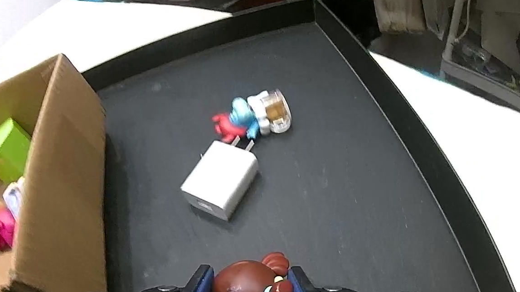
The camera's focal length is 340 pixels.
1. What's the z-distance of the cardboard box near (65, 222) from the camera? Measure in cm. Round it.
18
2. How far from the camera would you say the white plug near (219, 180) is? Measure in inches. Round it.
9
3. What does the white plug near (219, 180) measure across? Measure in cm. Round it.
4
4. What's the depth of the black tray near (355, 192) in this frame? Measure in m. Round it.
0.23
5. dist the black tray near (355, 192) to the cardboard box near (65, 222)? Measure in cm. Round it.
19
